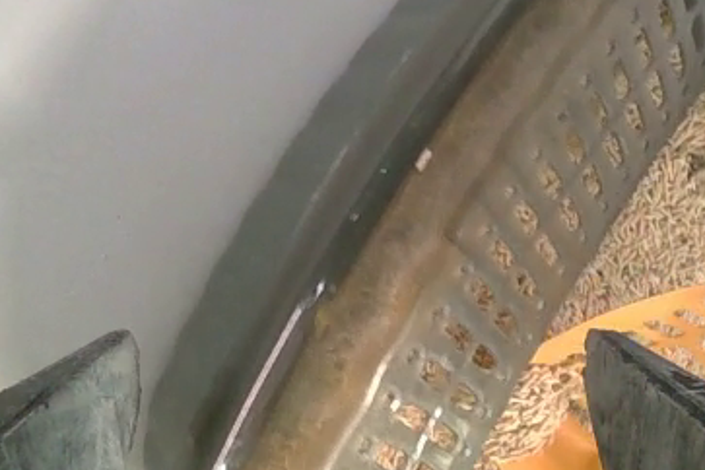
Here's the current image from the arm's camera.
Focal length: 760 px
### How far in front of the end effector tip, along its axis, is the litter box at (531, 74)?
Around 1.9 inches

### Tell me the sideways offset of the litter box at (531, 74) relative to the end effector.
1.4 inches right

